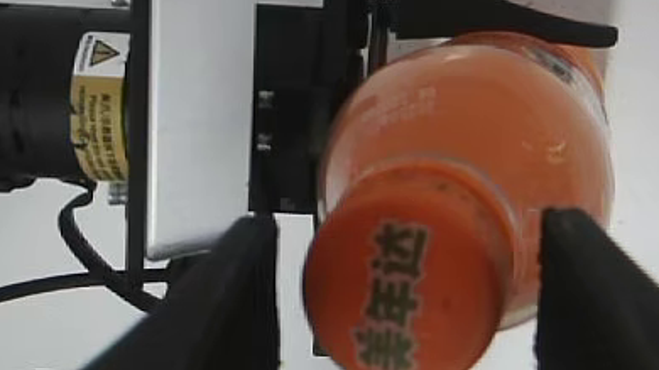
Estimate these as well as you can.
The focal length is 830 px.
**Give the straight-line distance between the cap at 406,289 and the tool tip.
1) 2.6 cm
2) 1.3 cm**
2

